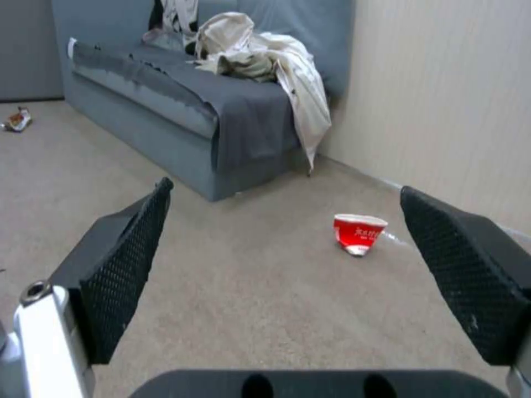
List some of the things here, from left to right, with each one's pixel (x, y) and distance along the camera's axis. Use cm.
- crumpled snack wrapper: [17, 122], 123.5 cm
- gray sofa: [222, 137], 78.3 cm
- beige jacket: [227, 40], 126.2 cm
- dark gray blanket: [256, 119], 88.5 cm
- red paper cup: [357, 234], 76.9 cm

